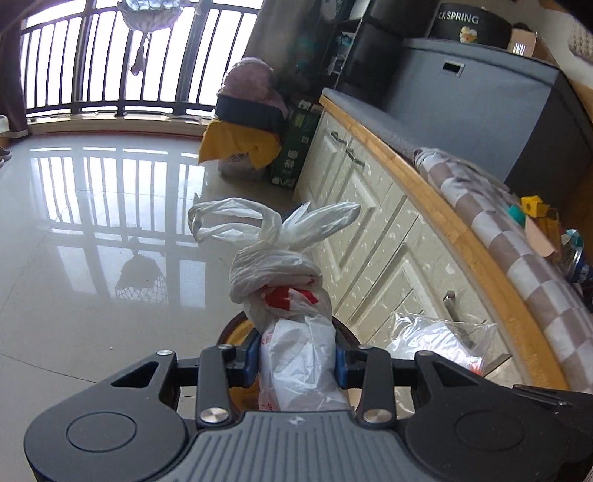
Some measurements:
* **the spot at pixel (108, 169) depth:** 104.5 cm
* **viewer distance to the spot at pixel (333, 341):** 12.1 cm
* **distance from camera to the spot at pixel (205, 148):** 106.8 cm
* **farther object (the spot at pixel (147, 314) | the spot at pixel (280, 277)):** the spot at pixel (147, 314)
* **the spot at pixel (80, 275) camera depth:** 63.5 cm
